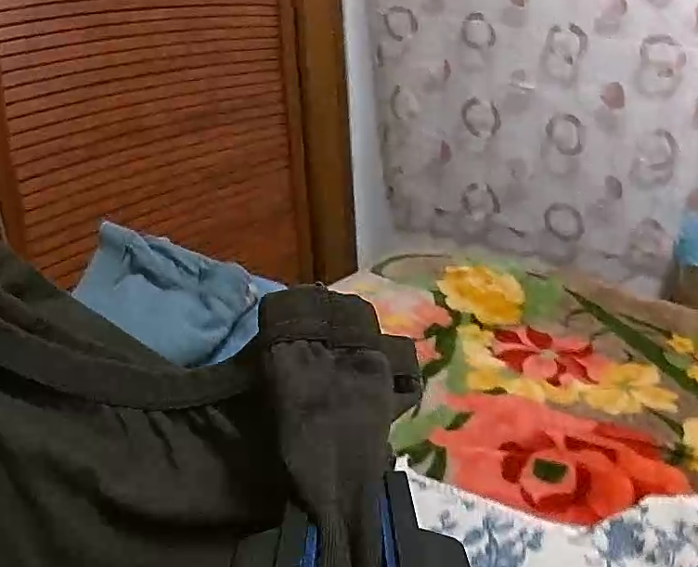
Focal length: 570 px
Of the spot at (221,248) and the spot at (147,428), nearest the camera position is the spot at (147,428).
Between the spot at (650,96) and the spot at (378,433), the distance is 1.86 m.
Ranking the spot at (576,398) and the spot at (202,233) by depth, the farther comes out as the spot at (202,233).
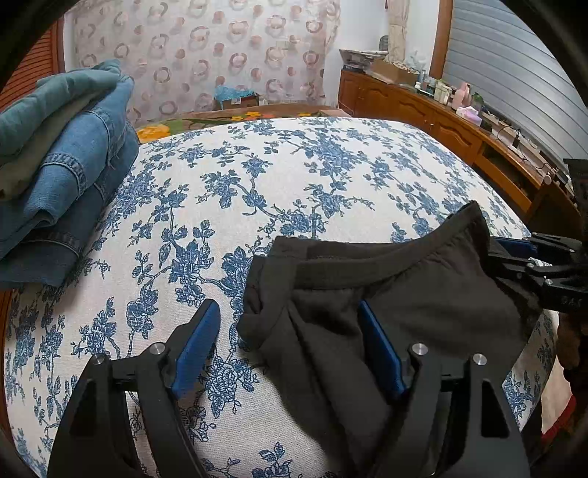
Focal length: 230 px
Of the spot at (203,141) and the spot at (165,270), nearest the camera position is the spot at (165,270).
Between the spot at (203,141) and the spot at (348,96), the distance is 1.99 m.
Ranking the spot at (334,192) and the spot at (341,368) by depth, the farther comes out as the spot at (334,192).
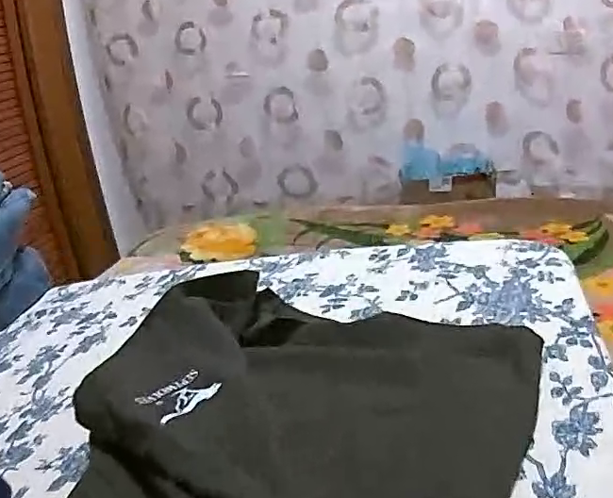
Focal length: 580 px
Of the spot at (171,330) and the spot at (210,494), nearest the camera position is the spot at (210,494).
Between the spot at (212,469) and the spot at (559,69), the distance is 2.01 m.
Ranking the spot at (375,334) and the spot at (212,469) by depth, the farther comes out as the spot at (375,334).
